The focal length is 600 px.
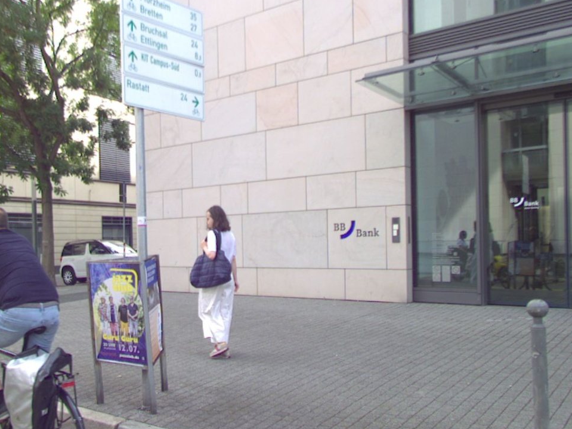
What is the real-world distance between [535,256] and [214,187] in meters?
9.37

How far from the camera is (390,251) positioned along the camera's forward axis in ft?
36.4

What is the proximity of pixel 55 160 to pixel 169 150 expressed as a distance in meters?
7.45

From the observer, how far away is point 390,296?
36.3 feet

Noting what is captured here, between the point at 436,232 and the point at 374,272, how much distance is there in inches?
49.3

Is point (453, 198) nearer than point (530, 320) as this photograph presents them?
No

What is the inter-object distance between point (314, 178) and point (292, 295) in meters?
2.29

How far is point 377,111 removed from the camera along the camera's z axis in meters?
11.3

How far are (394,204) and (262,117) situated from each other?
3.31m

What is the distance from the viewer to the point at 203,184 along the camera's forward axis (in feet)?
43.6

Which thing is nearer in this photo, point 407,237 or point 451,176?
point 407,237

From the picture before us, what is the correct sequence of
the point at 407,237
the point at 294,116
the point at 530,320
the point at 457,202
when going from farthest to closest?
the point at 457,202, the point at 294,116, the point at 407,237, the point at 530,320

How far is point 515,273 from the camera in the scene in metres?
17.2

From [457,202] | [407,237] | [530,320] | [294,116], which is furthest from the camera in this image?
[457,202]

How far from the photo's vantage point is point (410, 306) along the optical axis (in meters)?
10.6

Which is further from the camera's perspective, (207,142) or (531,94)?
(207,142)

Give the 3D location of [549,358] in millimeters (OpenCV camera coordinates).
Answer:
(2576, 1415, 6444)

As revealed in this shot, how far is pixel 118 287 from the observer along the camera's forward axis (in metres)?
4.80

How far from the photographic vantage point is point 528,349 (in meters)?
6.92

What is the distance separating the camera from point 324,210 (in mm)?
11771

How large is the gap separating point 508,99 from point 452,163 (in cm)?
1875

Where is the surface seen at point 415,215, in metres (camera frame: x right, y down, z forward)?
(2.22, 0.03, 11.13)

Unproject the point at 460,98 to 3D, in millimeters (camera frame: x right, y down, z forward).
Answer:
(2782, -1835, 10563)
